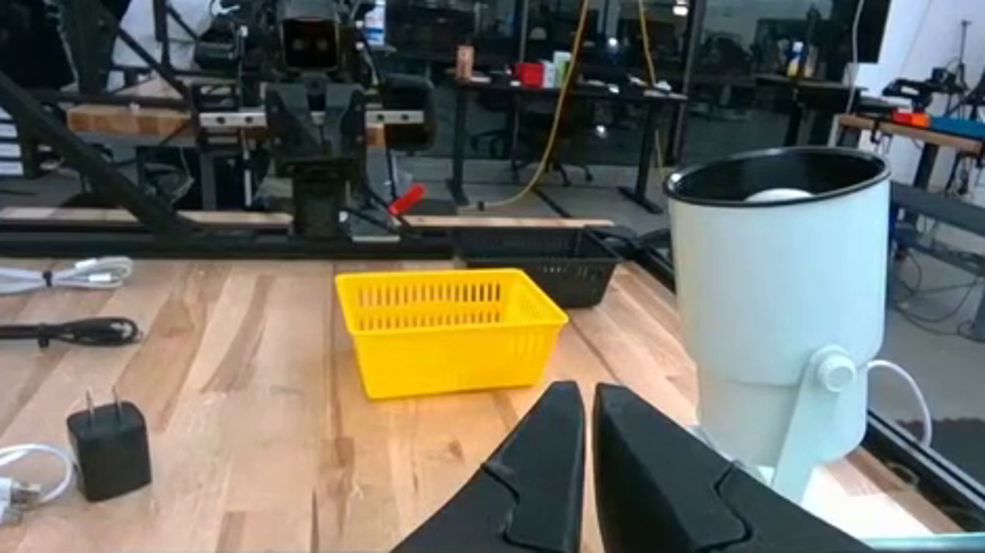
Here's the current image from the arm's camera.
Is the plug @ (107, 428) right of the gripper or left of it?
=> I'd say left.
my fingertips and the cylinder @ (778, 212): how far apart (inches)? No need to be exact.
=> 9 in in a straight line.
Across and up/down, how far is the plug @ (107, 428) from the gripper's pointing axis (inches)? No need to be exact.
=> It's 9 in to the left and 5 in down.
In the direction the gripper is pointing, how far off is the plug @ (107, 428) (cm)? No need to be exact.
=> I'd say 20 cm.
